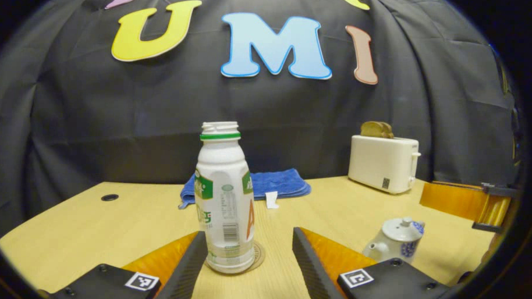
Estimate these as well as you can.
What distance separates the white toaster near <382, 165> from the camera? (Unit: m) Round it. 0.42
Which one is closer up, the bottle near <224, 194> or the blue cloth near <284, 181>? bottle
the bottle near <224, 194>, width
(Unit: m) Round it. 0.06
